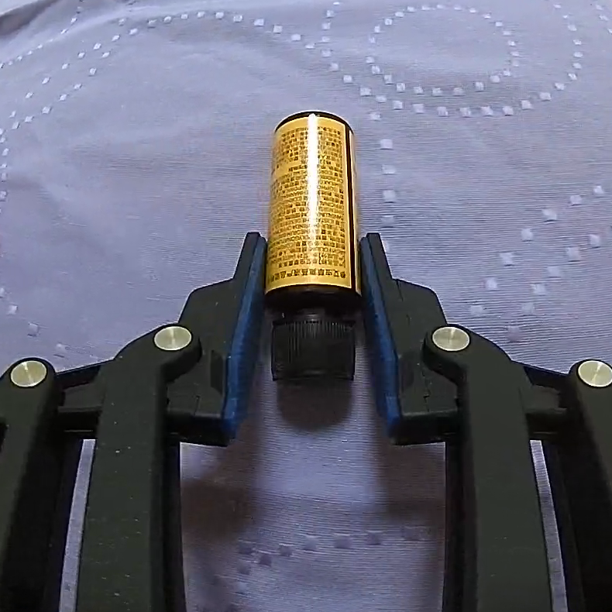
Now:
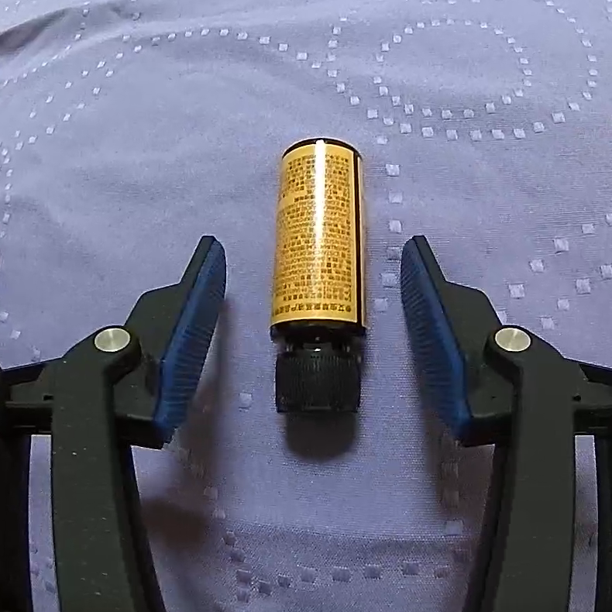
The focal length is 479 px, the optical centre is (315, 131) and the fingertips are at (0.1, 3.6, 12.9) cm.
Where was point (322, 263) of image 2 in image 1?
[317, 230]
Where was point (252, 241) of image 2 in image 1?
[251, 212]
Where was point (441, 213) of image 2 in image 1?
[433, 184]
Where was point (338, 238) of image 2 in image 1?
[332, 207]
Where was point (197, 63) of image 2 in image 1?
[194, 45]
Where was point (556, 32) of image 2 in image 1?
[542, 17]
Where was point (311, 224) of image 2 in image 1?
[305, 192]
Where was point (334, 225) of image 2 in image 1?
[328, 194]
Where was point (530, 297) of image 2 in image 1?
[520, 264]
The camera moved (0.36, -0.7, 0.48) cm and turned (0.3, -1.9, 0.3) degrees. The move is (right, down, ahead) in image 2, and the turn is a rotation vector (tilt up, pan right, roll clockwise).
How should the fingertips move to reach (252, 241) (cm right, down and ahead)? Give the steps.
Match in image 1: (251, 212)
Lens distortion: small
Without the rotation = (251, 212) rotated by (-0.3, 1.9, -0.3) degrees = (267, 215)
Shift in y = 215 − 241 = -26 px
Pixels from centre = 215 − 131 = 84 px
Depth = (focal length × move down − pixels from centre × move ahead) / shift = (479 × (-0.7) − 84 × 0.48) / (-26) = (-335.3 − 40.32) / (-26) = -375.62 / (-26) = 14.4 cm
Right of the camera = (x − centre x) × depth / focal length = (252 − 315) × 14.4 / 479 = -1.9 cm
Down from the camera = (y − centre y) × depth / focal length = (241 − 131) × 14.4 / 479 = 3.3 cm
From the fingertips = (right, down, depth) − fingertips = (-1.9, 3.3, 14.4) − (0.1, 3.6, 12.9) = (-2.0, -0.3, 1.5) cm
Is that point where the fingertips would close? no
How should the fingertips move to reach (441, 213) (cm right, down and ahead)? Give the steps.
Match in image 1: (433, 184)
Lens distortion: small
Without the rotation = (433, 184) rotated by (-0.3, 1.9, -0.3) degrees = (450, 186)
Shift in y = 186 − 213 = -27 px
Pixels from centre = 186 − 131 = 55 px
Depth = (focal length × move down − pixels from centre × move ahead) / shift = (479 × (-0.7) − 55 × 0.48) / (-27) = (-335.3 − 26.4) / (-27) = -361.7 / (-27) = 13.4 cm
Right of the camera = (x − centre x) × depth / focal length = (441 − 315) × 13.4 / 479 = 3.5 cm
Down from the camera = (y − centre y) × depth / focal length = (213 − 131) × 13.4 / 479 = 2.3 cm
From the fingertips = (right, down, depth) − fingertips = (3.5, 2.3, 13.4) − (0.1, 3.6, 12.9) = (3.4, -1.3, 0.5) cm
Is that point where the fingertips would close? maybe
